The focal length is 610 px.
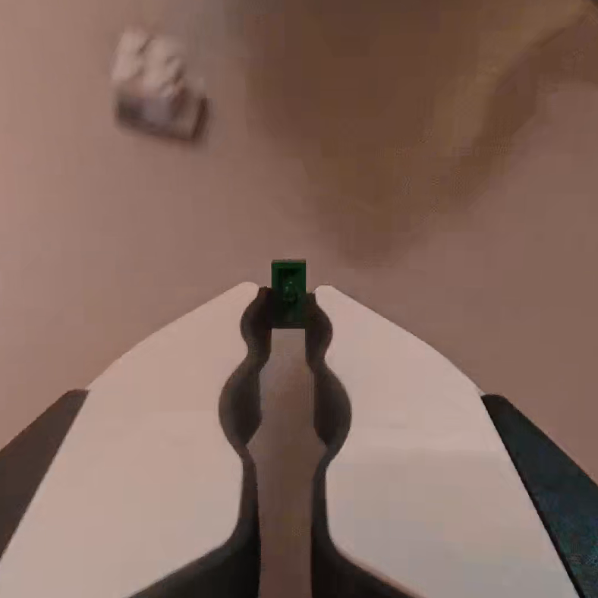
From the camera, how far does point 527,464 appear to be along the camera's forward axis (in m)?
0.08

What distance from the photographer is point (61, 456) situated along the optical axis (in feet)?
0.27

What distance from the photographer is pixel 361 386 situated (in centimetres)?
9.5

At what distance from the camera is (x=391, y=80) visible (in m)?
0.22

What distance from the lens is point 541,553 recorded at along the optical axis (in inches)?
2.72

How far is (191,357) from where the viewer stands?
0.332 ft

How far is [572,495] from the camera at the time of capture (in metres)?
0.08
